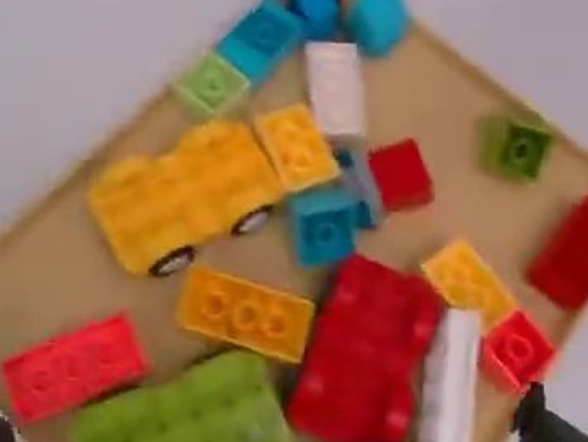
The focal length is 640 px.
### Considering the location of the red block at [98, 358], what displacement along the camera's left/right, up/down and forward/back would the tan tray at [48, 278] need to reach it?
0.033 metres right; 0.037 metres down; 0.024 metres back.

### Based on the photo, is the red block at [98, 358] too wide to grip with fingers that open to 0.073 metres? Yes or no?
No.

